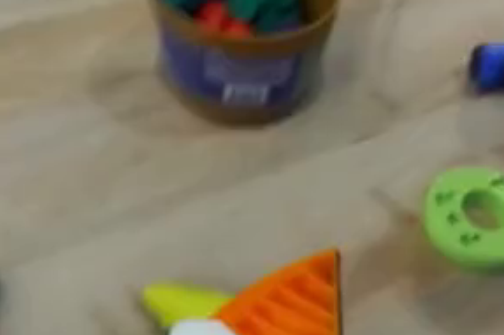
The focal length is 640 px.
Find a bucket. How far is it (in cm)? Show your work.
Pixel: (239, 78)
Endpoints: (157, 23), (332, 23)
Apparent size = 332 - 157 = 175 px
Actual size ≈ 12.4 cm
Depth = focal length · actual size / apparent size = 640 · 12.4 / 175 = 45.3 cm
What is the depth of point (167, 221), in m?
0.457
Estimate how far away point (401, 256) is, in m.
0.472
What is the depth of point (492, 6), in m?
0.667
